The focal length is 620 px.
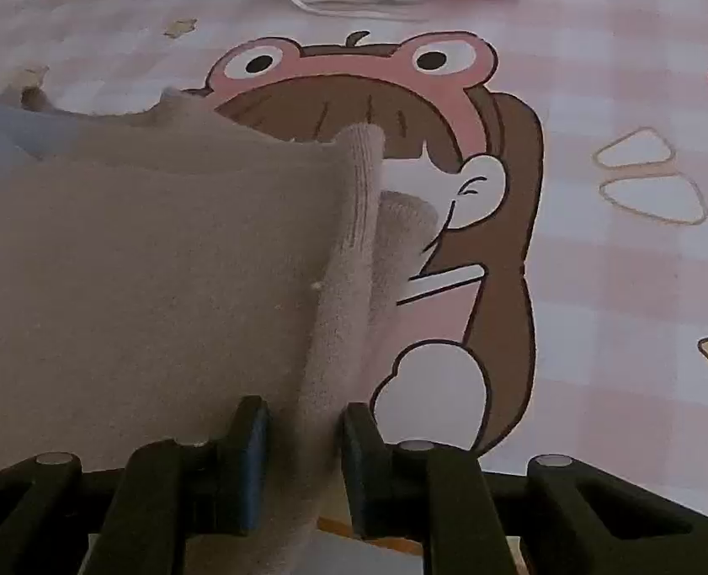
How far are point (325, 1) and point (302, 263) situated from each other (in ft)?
0.703

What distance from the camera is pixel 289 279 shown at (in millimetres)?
161

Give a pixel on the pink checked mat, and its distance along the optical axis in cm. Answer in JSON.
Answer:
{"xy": [698, 146], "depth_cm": 21.0}

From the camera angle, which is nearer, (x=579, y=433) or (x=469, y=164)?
(x=579, y=433)

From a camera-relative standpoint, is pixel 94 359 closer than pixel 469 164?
Yes

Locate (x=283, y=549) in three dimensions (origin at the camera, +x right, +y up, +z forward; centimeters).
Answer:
(-1.5, -5.7, 12.8)

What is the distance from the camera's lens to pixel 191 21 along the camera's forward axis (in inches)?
13.22

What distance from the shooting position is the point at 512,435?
0.163m

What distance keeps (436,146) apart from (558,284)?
0.076 m

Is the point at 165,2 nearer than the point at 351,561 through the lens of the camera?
No

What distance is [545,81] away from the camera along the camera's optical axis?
0.245m

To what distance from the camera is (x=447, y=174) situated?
8.81 inches

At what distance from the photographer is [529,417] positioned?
166mm

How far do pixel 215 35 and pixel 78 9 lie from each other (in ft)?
0.516

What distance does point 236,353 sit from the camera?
152 millimetres

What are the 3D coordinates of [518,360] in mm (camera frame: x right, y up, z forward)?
(47, -21, 176)

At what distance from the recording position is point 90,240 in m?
0.183

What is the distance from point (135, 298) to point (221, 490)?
0.095 m
